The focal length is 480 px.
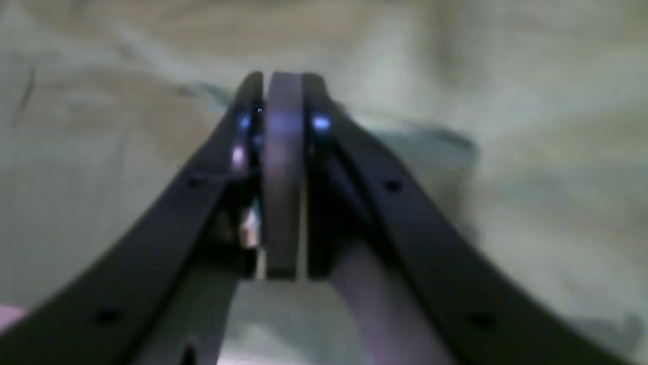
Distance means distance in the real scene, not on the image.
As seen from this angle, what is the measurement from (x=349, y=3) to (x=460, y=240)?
125 mm

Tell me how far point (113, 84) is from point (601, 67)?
0.615ft

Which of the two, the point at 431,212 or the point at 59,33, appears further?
the point at 59,33

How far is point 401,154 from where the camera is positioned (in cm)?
18.3

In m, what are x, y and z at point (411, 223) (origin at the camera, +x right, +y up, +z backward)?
(0.013, -0.006, -0.076)

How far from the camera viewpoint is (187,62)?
0.191 m

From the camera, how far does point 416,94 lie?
0.177 meters

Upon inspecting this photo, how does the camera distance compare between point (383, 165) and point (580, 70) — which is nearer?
point (383, 165)

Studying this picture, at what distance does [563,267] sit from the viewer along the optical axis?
18.2 centimetres

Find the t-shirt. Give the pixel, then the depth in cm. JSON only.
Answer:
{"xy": [517, 7], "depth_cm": 16.3}

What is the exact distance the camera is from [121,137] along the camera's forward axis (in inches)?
8.07

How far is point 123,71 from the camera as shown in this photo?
19.7 centimetres

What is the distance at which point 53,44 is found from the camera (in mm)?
200

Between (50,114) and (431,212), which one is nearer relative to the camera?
(431,212)

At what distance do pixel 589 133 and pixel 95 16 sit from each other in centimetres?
19.8

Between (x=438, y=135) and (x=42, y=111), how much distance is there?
0.574ft

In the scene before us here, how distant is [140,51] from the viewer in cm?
19.3

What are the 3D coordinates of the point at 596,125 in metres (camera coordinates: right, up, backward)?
(0.093, 0.020, -0.168)
